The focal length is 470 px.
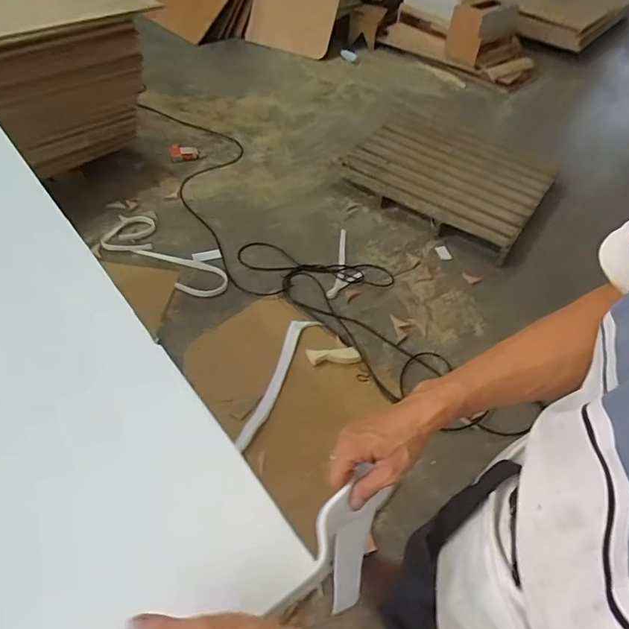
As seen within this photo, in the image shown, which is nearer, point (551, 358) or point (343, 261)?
point (551, 358)

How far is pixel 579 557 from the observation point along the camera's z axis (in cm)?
25.2

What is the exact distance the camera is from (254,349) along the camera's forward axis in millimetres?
1810

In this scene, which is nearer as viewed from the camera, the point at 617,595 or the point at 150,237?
the point at 617,595

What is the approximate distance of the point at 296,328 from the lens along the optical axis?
1.91m

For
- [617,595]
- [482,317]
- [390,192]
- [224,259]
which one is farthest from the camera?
[390,192]

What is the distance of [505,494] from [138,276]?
6.455 ft

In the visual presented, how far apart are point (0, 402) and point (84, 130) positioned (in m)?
2.16

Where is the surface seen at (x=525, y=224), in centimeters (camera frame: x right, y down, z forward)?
(109.0, -45.8, 240.9)

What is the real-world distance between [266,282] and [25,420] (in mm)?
1368

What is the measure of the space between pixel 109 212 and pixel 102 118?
0.48 meters

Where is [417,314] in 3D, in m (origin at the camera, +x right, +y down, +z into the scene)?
(0.449, 0.001, 2.013)

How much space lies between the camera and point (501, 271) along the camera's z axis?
7.374ft

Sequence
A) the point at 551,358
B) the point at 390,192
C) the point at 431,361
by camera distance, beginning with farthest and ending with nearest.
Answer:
1. the point at 390,192
2. the point at 431,361
3. the point at 551,358

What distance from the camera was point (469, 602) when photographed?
15.77 inches

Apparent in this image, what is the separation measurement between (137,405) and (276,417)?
682mm

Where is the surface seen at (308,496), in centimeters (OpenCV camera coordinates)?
(-1.6, 53.0, 131.6)

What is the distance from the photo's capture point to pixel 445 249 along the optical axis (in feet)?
7.58

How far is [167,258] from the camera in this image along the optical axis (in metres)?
2.22

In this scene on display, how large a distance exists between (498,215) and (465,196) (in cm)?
23.9

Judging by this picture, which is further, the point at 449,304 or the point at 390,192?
the point at 390,192

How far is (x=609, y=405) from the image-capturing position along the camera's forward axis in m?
0.25

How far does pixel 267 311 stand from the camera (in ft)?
6.41
